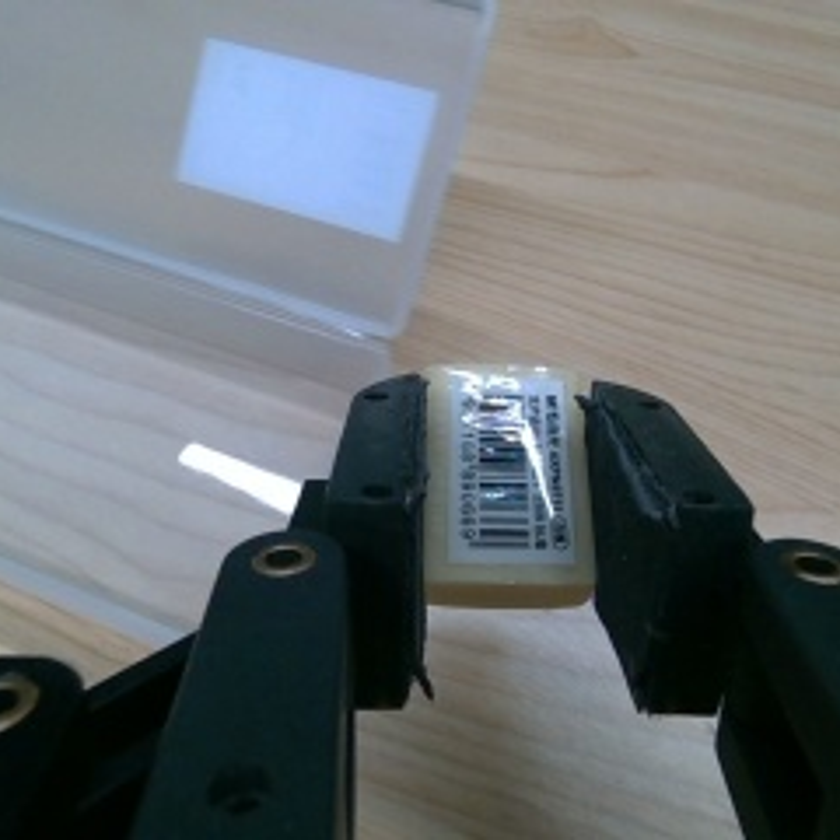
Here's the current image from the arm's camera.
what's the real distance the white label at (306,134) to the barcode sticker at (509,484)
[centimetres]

10.2

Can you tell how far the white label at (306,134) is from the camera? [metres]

0.162

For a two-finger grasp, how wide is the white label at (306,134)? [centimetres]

3.1

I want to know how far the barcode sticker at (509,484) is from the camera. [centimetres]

9.7

